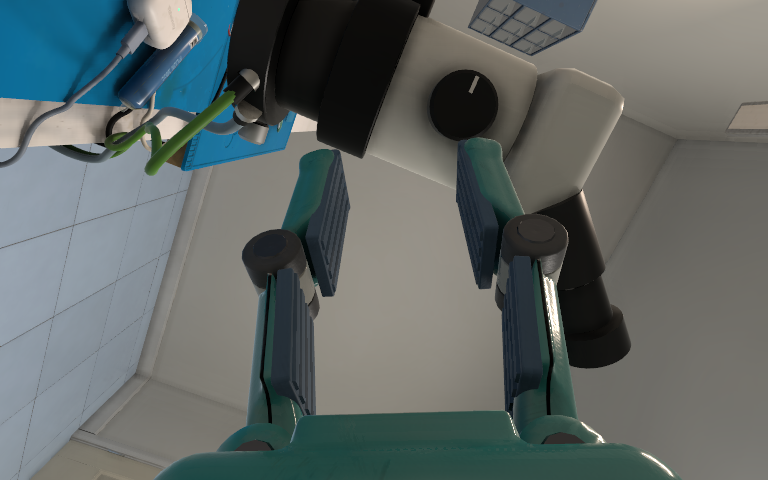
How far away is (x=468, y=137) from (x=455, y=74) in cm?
2.5

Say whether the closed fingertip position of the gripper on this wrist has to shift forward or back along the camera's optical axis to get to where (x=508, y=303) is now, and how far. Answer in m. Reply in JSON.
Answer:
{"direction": "back", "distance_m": 0.040}

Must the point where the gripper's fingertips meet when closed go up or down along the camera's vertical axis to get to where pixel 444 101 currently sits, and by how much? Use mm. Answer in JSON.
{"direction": "up", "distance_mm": 43}

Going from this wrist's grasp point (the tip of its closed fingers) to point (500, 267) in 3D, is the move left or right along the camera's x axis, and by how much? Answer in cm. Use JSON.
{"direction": "right", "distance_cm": 2.4}

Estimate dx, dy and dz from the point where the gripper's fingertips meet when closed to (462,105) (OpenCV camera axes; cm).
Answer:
(2.6, -4.1, 3.5)

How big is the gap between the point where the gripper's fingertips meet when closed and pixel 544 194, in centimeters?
8.4

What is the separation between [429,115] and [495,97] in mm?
27

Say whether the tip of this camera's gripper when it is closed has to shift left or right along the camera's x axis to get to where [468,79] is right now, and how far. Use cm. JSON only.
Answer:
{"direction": "right", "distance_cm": 2.8}

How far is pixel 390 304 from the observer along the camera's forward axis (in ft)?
8.77

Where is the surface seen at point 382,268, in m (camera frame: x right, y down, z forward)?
(-0.009, 0.176, 2.611)

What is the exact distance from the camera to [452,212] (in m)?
2.52

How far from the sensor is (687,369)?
70.13 inches

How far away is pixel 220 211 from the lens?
252.8 centimetres

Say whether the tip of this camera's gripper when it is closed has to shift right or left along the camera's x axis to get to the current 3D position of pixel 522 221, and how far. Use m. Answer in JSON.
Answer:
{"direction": "right", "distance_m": 0.028}

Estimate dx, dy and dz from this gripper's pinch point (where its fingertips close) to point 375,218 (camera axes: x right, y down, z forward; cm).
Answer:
(-5.6, -11.6, 239.4)

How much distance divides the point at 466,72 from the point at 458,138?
0.084 feet

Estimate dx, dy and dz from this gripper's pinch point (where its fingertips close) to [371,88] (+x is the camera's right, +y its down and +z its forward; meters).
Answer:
(-0.011, -0.052, 0.046)

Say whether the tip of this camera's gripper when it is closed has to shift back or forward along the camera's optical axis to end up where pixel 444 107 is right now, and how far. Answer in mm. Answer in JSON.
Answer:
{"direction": "forward", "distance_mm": 35}

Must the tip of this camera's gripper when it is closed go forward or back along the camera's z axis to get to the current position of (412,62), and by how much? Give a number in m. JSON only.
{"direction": "forward", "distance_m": 0.047}

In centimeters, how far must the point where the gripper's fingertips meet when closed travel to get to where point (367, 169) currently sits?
235.5
